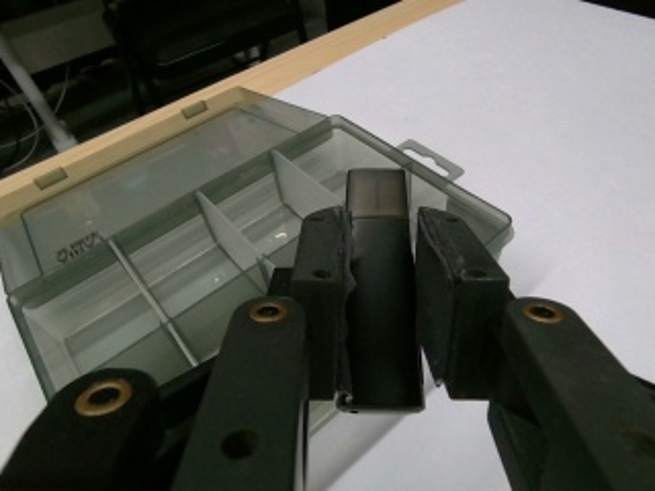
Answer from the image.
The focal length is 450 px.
the compartment box at column 170, row 246 camera range (m) = 0.25
distance the surface at column 461, row 406 to the compartment box at column 170, row 246 (m) = 0.17
distance from the surface at column 150, row 86 to the surface at column 496, row 273 (m) = 1.14
estimated 3D distance, the surface at column 441, row 74 to the surface at column 451, row 463 (m) = 0.30
depth to the surface at column 54, row 195 (m) = 0.31
